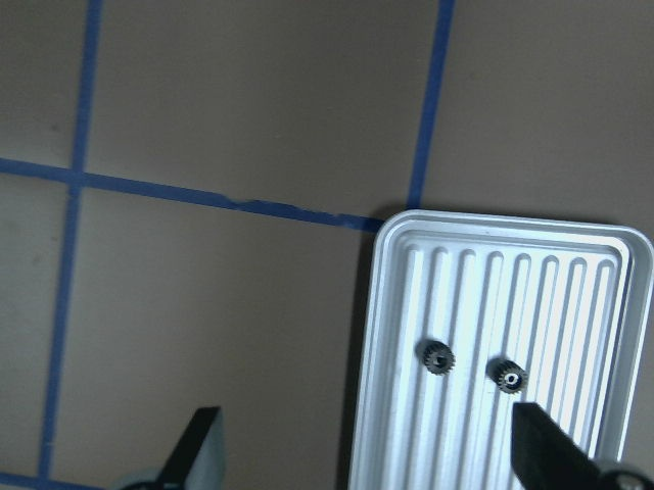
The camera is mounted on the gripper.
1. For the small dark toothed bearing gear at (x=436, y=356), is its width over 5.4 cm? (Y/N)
N
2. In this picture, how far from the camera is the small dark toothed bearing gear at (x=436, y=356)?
Around 34.0 cm.
